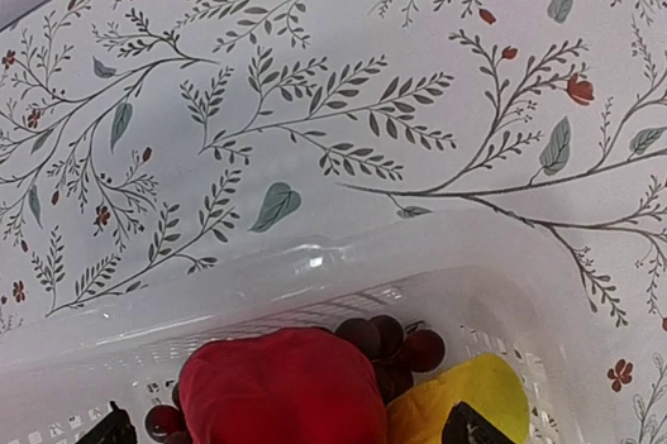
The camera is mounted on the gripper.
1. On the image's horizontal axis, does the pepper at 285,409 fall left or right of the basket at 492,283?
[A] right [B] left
B
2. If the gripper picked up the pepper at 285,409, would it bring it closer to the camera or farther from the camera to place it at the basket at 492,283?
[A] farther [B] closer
A
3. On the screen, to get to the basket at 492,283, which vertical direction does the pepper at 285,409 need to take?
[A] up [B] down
A
